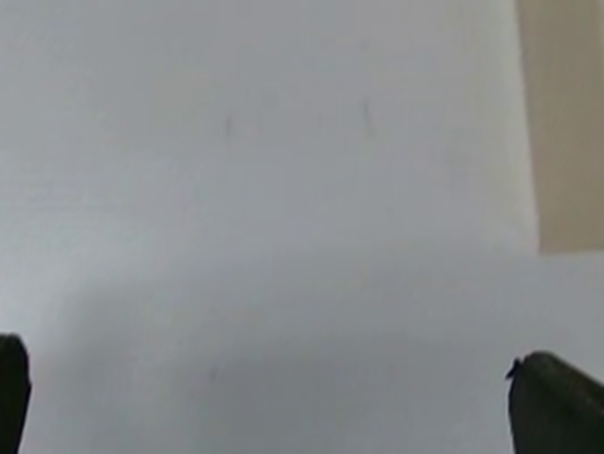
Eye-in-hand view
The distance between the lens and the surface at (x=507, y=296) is 41 centimetres.
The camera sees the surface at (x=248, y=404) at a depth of 38 centimetres.
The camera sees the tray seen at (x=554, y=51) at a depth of 40 centimetres.
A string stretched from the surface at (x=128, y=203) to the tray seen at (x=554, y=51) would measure 20 centimetres.
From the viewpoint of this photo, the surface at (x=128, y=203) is 38 centimetres away.
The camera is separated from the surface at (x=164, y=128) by 39 centimetres.
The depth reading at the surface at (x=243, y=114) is 40 centimetres.
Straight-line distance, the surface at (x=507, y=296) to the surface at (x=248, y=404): 13 centimetres.
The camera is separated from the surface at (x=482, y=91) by 42 centimetres.
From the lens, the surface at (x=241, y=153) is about 39 centimetres away.
